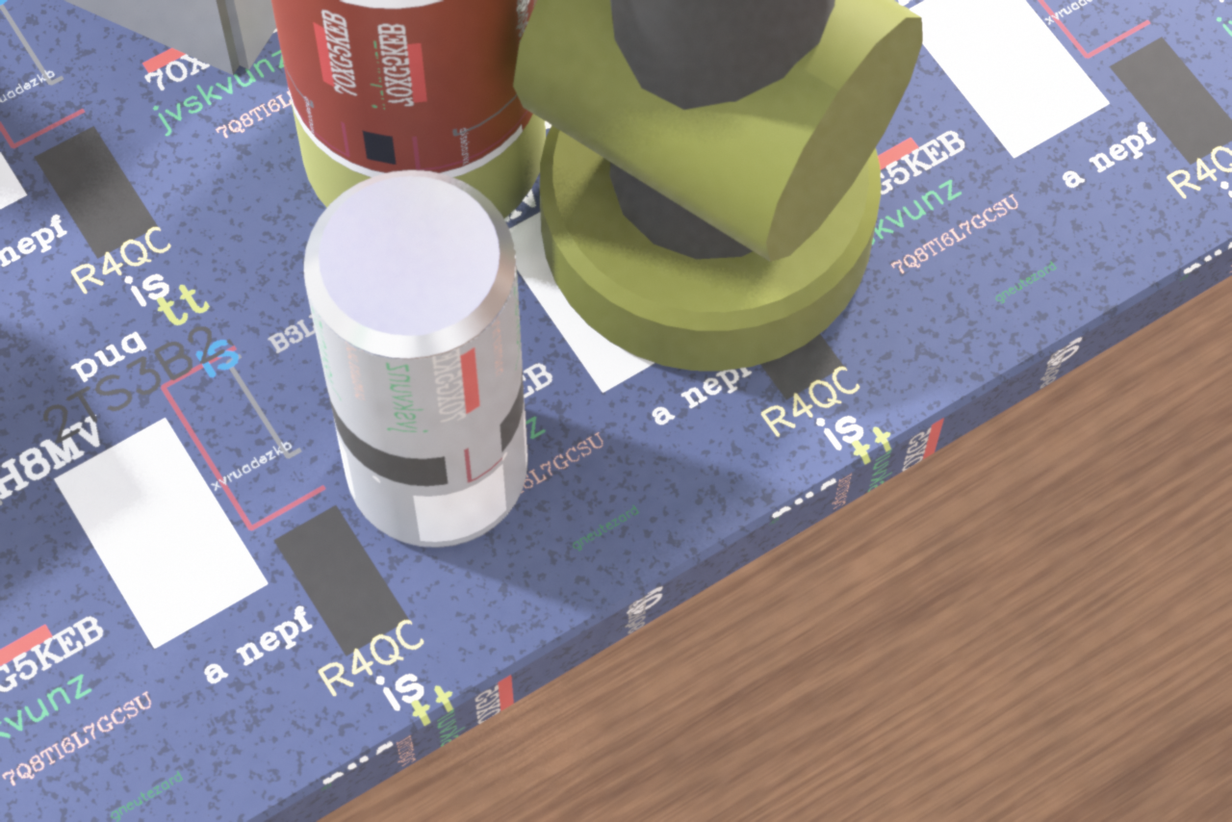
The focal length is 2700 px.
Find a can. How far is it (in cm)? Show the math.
Location: (422, 354)
Edges: (323, 368), (521, 349)
Apparent size = √((521 − 323)² + (368 − 349)²) = 199 px
Physical size ≈ 5.1 cm
Depth = focal length × physical size / apparent size = 2700 × 5.1 / 199 = 69.2 cm
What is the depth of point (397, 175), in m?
0.683
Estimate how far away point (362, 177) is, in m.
0.792
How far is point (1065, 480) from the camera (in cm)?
182.3
